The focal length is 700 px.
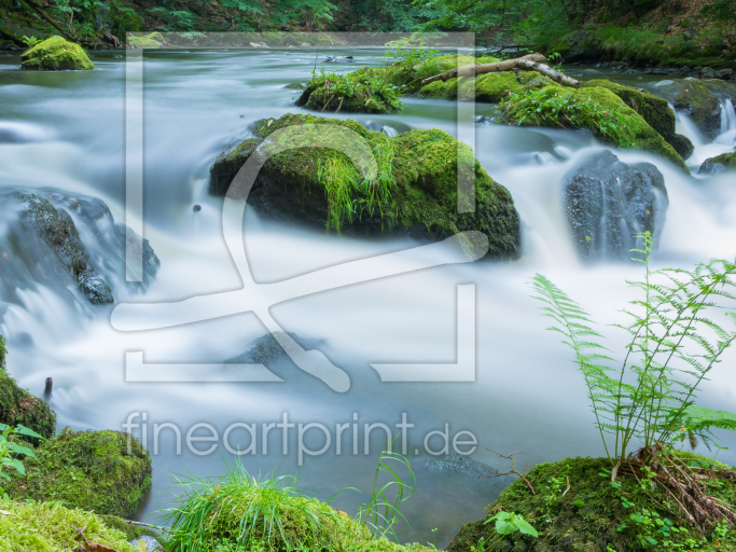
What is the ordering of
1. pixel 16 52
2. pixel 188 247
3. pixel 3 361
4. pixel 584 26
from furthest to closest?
1. pixel 584 26
2. pixel 16 52
3. pixel 188 247
4. pixel 3 361

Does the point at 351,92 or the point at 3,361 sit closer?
the point at 3,361

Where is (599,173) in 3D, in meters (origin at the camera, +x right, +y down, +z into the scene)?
(2.42, -1.10, 7.63)

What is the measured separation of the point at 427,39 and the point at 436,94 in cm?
548

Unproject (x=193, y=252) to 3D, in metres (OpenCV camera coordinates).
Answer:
(-1.69, -0.23, 6.57)

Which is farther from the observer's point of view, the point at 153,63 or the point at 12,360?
the point at 153,63

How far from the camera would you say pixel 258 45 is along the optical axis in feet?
70.4

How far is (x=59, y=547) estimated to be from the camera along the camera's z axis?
1.53 meters

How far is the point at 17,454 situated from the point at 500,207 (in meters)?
5.04

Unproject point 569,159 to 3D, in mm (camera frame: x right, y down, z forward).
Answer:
(2243, -1337, 8113)

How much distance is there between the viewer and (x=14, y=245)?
16.8 ft

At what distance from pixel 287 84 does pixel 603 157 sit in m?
5.69

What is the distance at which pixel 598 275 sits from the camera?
7.07 m

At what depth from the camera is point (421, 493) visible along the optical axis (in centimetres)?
388

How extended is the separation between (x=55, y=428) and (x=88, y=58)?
1089cm

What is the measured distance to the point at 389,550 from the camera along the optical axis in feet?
8.18

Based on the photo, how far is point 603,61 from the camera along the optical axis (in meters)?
16.9

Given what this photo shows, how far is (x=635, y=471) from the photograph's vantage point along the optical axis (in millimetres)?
2864

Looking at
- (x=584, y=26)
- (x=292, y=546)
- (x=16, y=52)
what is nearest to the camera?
(x=292, y=546)

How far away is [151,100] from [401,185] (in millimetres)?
5311

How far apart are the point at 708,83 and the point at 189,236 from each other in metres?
9.36

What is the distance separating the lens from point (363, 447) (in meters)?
4.39

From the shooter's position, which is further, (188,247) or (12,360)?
(188,247)
